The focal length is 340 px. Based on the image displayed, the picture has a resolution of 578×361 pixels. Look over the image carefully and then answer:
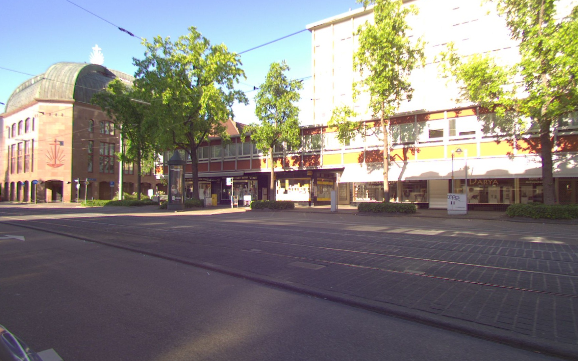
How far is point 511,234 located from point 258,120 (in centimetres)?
2343

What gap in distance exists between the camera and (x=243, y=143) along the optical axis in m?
38.7

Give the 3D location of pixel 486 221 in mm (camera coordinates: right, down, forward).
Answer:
(10859, 2207, 18432)

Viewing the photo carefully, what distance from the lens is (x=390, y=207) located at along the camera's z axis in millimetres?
23170

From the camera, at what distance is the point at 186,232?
37.8 feet

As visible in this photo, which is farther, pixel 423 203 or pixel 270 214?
pixel 423 203

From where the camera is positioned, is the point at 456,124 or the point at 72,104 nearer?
the point at 456,124

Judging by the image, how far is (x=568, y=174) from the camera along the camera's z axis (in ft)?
68.5

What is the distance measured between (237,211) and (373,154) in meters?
12.9

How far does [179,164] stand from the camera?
3069 cm

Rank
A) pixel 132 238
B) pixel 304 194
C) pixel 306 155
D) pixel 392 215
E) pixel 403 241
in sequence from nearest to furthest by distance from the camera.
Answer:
pixel 403 241 → pixel 132 238 → pixel 392 215 → pixel 306 155 → pixel 304 194

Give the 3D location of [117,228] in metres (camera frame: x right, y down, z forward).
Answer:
(-6.64, 1.82, 13.07)

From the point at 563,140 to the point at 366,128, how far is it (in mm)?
12663

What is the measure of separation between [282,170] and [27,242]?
26788mm

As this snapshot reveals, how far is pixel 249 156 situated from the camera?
40739 mm

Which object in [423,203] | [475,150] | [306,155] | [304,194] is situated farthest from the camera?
[304,194]

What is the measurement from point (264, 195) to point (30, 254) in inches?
1372

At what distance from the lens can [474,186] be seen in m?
27.5

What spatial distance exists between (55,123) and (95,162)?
8.30m

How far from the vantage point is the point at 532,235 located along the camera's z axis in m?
12.3

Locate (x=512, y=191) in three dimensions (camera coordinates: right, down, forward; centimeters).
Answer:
(1662, 81, 2493)

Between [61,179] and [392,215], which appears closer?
[392,215]

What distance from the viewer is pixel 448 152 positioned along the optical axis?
85.5 feet
